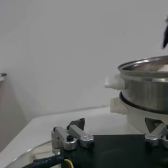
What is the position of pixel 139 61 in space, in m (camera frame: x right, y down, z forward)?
(0.165, -0.066, 0.428)

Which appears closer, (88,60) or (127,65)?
(127,65)

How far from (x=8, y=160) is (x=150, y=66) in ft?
1.606

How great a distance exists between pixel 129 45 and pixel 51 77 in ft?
1.232

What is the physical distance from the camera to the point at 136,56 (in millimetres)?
641

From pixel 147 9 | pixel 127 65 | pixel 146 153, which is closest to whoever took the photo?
pixel 146 153

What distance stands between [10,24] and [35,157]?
538mm

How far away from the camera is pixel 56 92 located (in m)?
0.708

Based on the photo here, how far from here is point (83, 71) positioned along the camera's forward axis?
67.6cm

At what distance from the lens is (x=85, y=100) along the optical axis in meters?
0.708

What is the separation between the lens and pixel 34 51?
0.671m

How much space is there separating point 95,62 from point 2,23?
0.402 meters

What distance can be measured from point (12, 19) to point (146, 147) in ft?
2.266

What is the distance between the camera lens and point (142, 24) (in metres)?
0.607

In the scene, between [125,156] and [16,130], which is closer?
[125,156]

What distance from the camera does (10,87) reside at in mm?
718

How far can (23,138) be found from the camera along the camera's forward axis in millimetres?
558

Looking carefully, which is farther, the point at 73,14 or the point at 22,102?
the point at 22,102

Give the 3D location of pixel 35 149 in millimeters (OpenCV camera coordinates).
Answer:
(-109, 150, 362)

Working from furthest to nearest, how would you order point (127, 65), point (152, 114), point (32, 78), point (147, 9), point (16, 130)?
point (16, 130) > point (32, 78) > point (147, 9) > point (127, 65) > point (152, 114)

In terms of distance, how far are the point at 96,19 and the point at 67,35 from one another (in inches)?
5.41

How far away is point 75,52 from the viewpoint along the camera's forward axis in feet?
2.164

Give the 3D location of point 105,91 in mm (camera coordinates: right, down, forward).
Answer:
(100, 35, 691)
